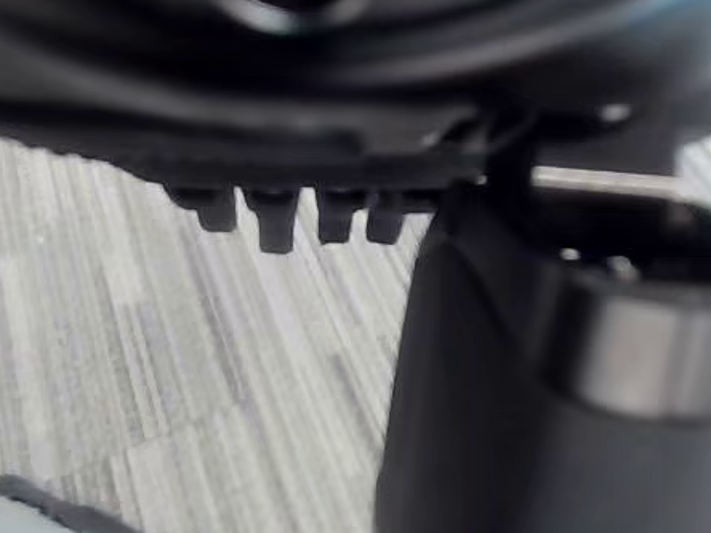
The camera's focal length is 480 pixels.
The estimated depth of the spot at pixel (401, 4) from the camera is five centimetres.
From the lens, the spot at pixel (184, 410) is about fifty-three centimetres away.
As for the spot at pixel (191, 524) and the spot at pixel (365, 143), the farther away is the spot at pixel (191, 524).
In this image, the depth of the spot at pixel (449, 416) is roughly six centimetres.
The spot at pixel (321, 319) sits sixty-two centimetres from the camera.
